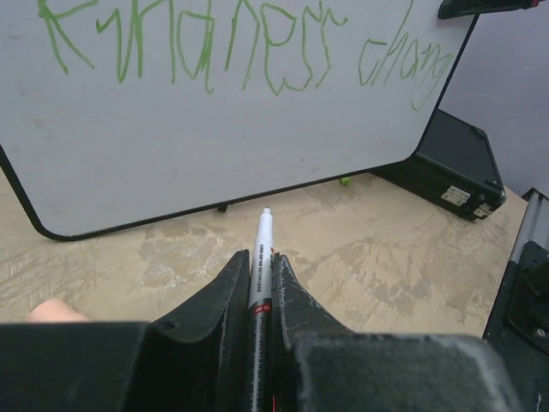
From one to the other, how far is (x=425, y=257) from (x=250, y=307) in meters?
0.359

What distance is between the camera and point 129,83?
0.240 metres

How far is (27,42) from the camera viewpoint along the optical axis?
0.202 metres

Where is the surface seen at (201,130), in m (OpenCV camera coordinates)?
(-0.067, -0.067, 0.283)

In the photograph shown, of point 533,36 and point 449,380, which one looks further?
point 533,36

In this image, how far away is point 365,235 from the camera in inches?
16.11

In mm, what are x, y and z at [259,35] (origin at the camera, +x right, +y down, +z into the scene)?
(-16, -136, 262)

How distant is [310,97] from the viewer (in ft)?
1.024

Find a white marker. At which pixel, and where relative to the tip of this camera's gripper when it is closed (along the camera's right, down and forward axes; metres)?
[262,245], offset (0.000, -0.008, 0.005)

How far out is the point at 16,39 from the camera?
19.9 cm

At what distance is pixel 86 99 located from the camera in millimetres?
232

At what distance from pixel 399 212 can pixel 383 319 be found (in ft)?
0.581

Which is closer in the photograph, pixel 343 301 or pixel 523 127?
pixel 343 301

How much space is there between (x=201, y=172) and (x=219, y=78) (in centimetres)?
8.4

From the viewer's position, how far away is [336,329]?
7.2cm

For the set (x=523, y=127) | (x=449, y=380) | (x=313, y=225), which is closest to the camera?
(x=449, y=380)

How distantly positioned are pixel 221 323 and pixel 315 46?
271 mm

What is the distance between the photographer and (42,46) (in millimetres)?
206
